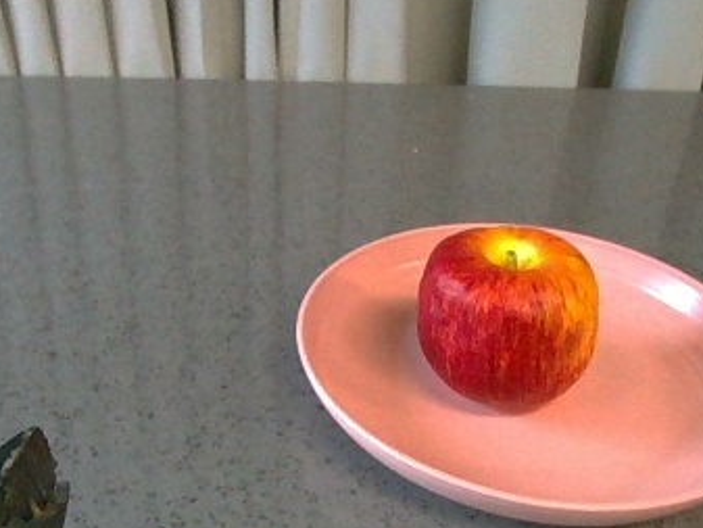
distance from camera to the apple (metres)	0.30
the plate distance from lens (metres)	0.33
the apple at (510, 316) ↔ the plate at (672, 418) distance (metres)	0.09
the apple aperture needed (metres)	0.07
